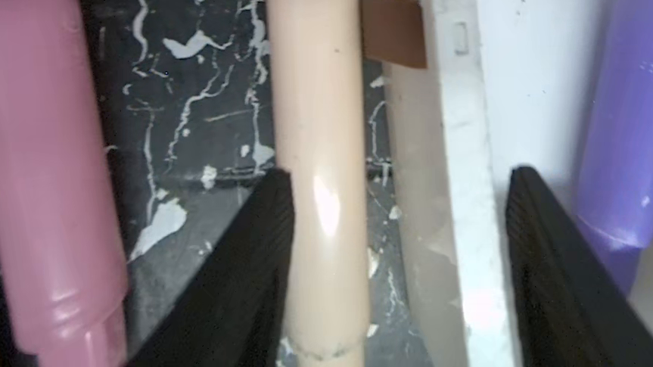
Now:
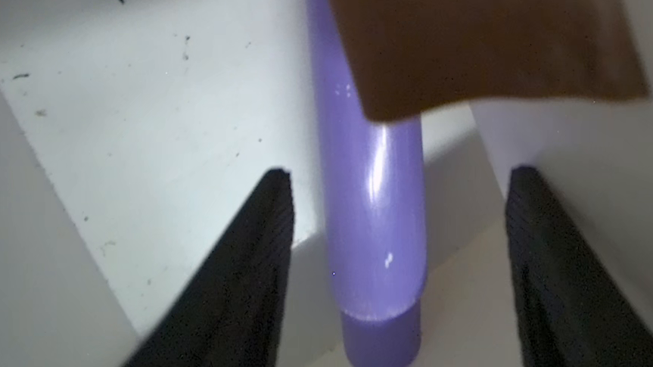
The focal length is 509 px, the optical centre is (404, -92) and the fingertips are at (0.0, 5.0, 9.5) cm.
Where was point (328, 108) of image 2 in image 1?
[619, 80]
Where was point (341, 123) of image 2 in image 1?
[636, 90]
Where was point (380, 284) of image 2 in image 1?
[634, 217]
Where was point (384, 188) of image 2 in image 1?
out of view
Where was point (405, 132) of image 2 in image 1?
out of view
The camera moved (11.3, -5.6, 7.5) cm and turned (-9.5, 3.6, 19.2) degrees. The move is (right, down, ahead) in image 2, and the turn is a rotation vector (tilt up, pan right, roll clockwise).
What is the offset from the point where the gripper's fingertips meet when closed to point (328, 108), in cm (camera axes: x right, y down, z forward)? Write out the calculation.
Same point in image 1: (619, 80)
Lens distortion: small
With the camera's turn undone = (619, 80) rotated by (9.5, -3.6, -19.2) degrees = (605, -81)
Disparity in x = 605 - 328 = 277 px
Pixels from centre = 605 - 404 = 201 px
Depth = (focal length * move right - pixels from centre * move ahead) / disparity = (509 * 11.3 - 201 * 7.5) / 277 = (5751.7 - 1507.5) / 277 = 4244.2 / 277 = 15.3 cm
Right of the camera: about -2.3 cm
Down from the camera: about 5.6 cm
From the fingertips = (right, down, depth) - fingertips = (-2.3, 5.6, 15.3) - (0.0, 5.0, 9.5) = (-2.3, 0.6, 5.8) cm
Between the fingers? no
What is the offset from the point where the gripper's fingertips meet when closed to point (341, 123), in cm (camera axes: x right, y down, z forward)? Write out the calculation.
Same point in image 1: (636, 90)
Lens distortion: small
With the camera's turn undone = (636, 90) rotated by (9.5, -3.6, -19.2) degrees = (623, -78)
Disparity in x = 623 - 341 = 282 px
Pixels from centre = 623 - 404 = 219 px
Depth = (focal length * move right - pixels from centre * move ahead) / disparity = (509 * 11.3 - 219 * 7.5) / 282 = (5751.7 - 1642.5) / 282 = 4109.2 / 282 = 14.6 cm
Right of the camera: about -1.8 cm
Down from the camera: about 5.8 cm
From the fingertips = (right, down, depth) - fingertips = (-1.8, 5.8, 14.6) - (0.0, 5.0, 9.5) = (-1.8, 0.8, 5.1) cm
Between the fingers? no
